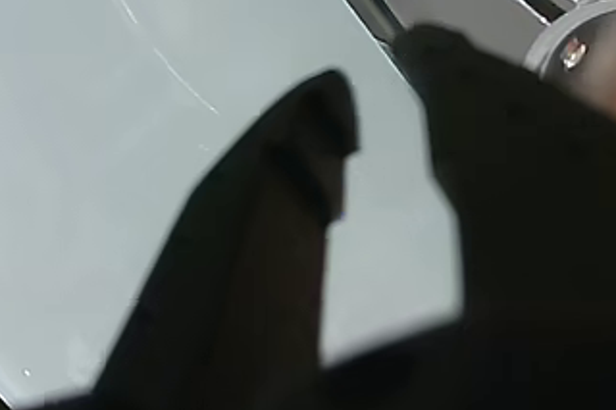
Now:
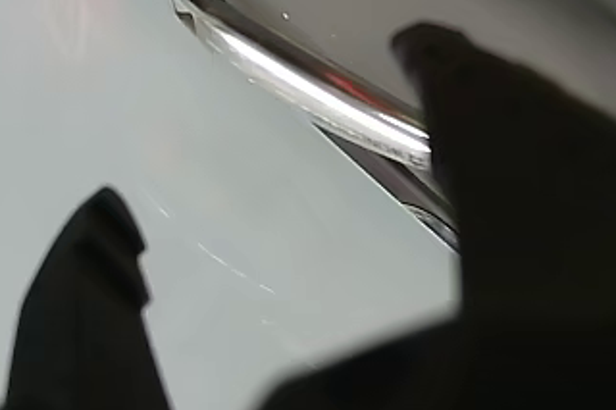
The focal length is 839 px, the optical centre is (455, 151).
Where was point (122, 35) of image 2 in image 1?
out of view
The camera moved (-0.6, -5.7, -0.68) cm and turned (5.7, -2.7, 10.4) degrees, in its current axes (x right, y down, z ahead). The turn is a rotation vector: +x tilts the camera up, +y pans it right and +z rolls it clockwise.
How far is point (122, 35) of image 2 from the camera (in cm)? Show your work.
Same point in image 1: out of view, so can't triangulate
Estimated depth ~ 57.7 cm
